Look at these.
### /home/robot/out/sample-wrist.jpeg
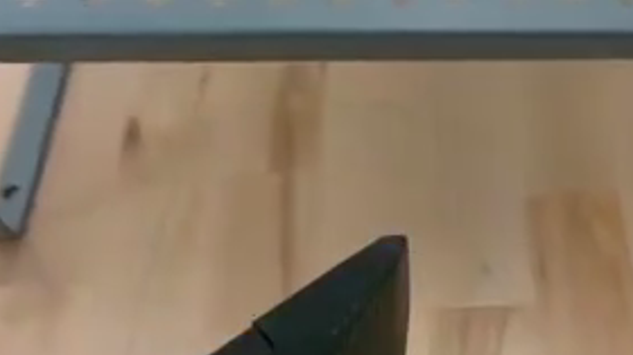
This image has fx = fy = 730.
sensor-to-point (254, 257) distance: 12.3 inches
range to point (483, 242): 11.9 inches
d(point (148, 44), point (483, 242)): 6.5 inches
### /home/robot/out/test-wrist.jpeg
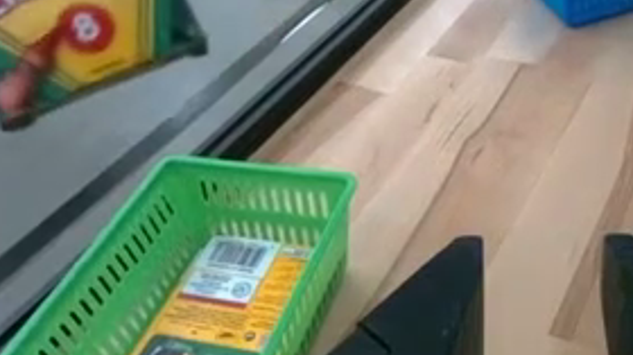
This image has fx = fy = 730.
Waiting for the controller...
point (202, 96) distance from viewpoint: 84.9 inches
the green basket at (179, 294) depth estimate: 15.5 inches
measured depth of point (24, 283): 68.7 inches
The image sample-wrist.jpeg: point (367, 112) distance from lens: 13.5 inches
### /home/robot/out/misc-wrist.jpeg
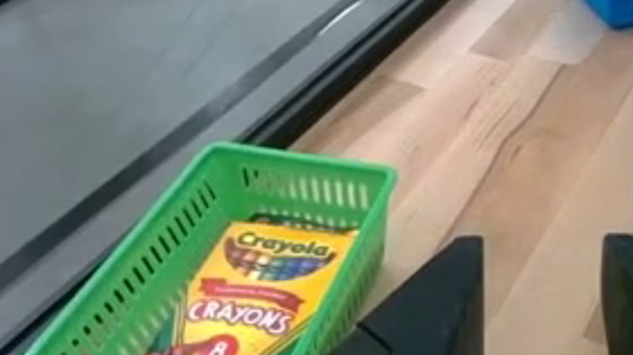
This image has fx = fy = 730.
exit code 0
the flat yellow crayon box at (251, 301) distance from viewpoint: 14.3 inches
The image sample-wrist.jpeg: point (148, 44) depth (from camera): 7.8 inches
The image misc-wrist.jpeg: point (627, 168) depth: 16.6 inches
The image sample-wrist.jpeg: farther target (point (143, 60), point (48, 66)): point (48, 66)
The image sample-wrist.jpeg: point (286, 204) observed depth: 12.6 inches
